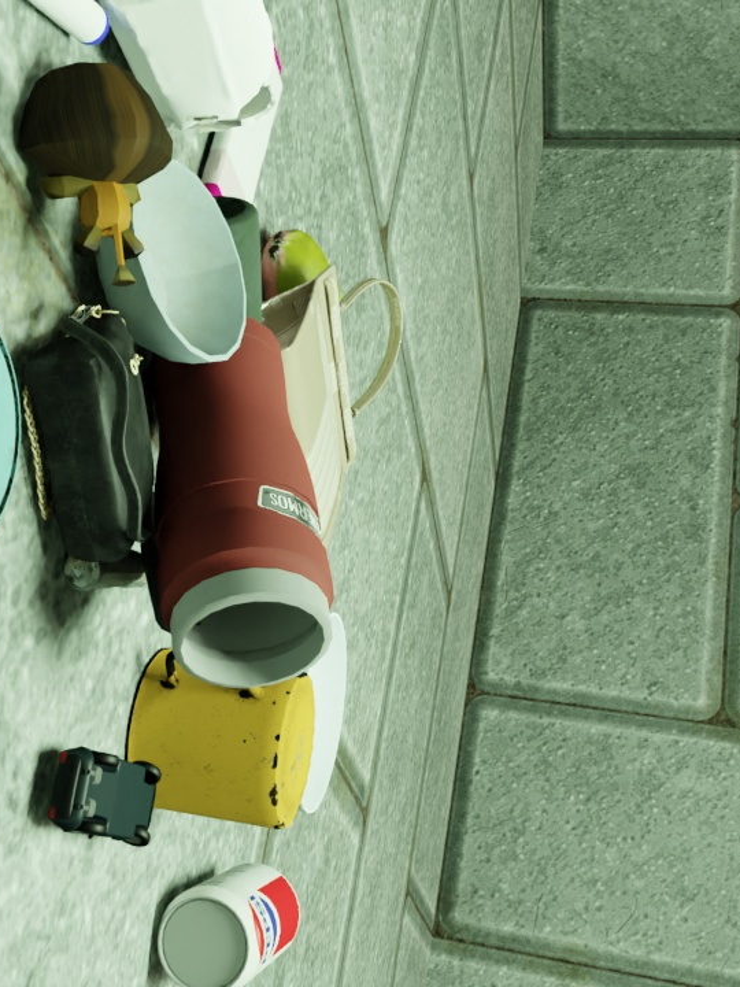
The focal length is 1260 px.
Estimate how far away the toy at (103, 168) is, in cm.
56.2
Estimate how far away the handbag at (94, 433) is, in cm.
60.2
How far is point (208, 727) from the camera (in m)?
0.716
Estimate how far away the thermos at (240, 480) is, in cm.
66.1
